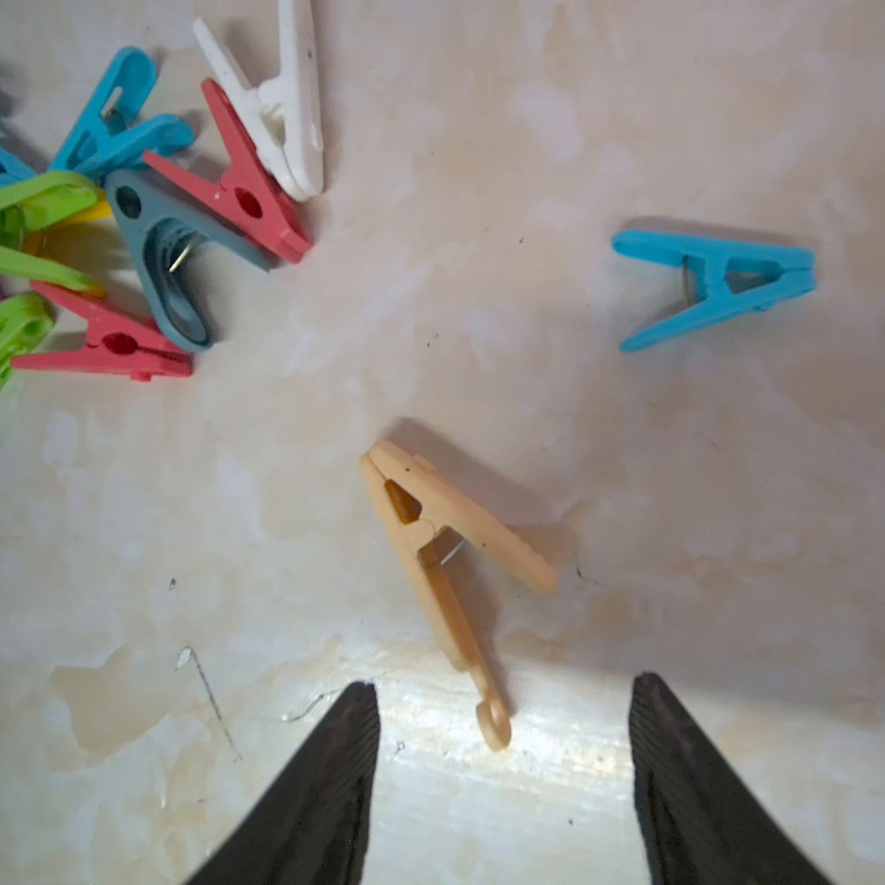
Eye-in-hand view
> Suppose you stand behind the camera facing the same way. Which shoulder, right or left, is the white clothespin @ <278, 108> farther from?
right
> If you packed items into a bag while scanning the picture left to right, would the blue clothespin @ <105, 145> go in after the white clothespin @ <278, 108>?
no
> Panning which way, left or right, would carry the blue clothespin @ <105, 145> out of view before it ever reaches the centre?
right
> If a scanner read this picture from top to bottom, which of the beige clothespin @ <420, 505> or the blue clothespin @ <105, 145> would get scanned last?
the beige clothespin
